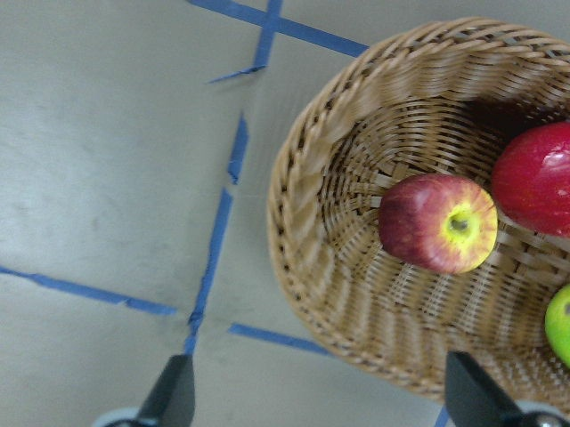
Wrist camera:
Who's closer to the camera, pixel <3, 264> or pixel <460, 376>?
pixel <460, 376>

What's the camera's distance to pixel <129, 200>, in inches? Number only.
12

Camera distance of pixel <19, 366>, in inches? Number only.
13

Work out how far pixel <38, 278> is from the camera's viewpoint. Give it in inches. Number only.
13

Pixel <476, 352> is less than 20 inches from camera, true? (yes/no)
Yes.

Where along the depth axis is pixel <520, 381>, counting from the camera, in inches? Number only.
13

